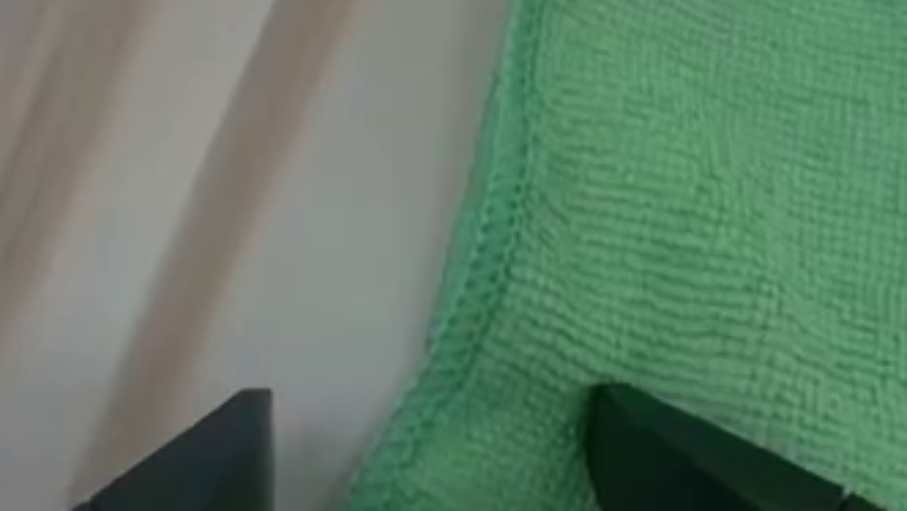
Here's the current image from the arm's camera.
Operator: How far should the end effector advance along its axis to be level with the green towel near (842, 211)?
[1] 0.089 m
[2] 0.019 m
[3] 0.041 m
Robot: [2]
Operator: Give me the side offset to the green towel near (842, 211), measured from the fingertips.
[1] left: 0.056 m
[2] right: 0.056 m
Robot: [2]
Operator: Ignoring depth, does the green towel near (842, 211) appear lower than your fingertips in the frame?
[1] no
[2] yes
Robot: [1]
